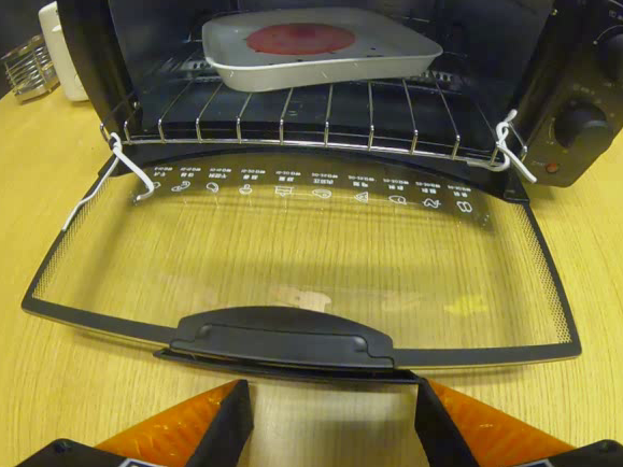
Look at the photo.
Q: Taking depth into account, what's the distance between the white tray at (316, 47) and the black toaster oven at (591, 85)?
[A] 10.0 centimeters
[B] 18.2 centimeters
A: B
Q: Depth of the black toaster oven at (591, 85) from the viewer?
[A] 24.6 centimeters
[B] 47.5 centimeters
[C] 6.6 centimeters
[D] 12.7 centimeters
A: D
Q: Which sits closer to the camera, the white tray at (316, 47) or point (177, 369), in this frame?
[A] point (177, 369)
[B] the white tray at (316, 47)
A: A
